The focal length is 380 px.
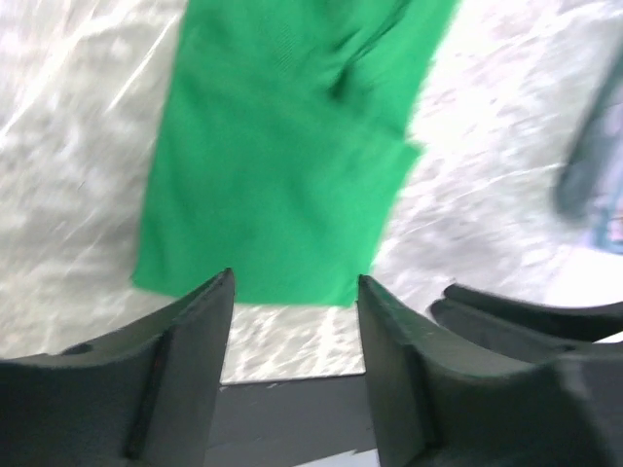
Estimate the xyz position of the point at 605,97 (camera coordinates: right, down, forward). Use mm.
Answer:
(389, -182, 495)

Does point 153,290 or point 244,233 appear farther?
point 244,233

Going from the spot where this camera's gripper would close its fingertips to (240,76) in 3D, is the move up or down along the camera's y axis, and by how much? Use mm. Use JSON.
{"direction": "up", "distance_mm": 105}

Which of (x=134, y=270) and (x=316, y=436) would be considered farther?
(x=316, y=436)

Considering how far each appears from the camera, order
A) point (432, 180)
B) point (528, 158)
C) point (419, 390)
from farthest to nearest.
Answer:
point (528, 158)
point (432, 180)
point (419, 390)

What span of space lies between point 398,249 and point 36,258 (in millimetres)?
300

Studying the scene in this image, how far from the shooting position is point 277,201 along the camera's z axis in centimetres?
25.7

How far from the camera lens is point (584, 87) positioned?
1.543ft

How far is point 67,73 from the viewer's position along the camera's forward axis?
0.185m

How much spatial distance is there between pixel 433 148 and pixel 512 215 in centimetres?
20.9

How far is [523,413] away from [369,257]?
289 mm

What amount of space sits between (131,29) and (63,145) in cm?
6.9

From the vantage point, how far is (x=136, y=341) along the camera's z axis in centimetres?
8.0

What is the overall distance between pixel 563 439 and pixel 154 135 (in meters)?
0.229

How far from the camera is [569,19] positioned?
1.311 feet

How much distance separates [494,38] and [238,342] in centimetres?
35.4

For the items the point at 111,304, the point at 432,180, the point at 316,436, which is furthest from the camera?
the point at 316,436

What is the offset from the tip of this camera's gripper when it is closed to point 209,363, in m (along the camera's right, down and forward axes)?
(-0.025, 0.021, -0.033)

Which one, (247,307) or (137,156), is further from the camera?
(247,307)

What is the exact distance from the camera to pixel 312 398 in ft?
1.312

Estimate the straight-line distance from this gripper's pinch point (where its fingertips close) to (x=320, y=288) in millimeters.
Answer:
168

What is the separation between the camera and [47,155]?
0.635ft

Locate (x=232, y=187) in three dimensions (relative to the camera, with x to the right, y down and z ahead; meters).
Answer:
(-0.049, -0.031, 0.239)

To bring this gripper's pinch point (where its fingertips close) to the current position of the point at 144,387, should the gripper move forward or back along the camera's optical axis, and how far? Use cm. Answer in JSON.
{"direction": "back", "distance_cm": 7.6}

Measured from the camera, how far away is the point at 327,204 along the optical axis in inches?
10.84

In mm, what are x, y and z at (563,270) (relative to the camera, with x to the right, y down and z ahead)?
(458, 63, 682)

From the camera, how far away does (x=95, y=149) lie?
0.205 metres
